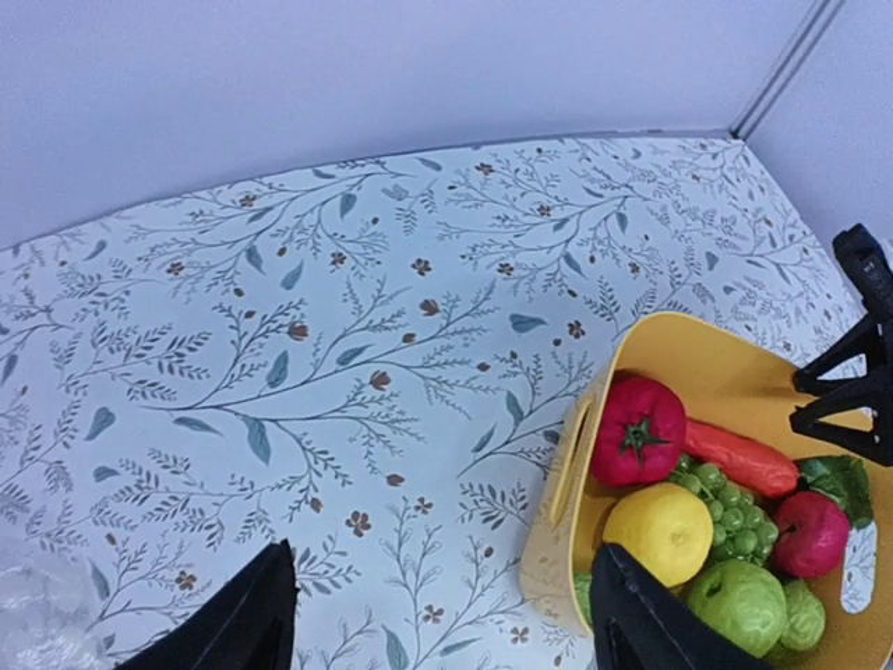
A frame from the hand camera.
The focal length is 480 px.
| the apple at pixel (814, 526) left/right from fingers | right: 0.29 meters |
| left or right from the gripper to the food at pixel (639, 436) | right |
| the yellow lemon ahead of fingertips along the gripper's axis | 0.12 meters |
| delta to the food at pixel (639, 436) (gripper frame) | right: 0.13 meters, down: 0.10 meters, forward: 0.17 meters |
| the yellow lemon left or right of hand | right |
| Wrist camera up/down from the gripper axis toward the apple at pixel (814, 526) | down |
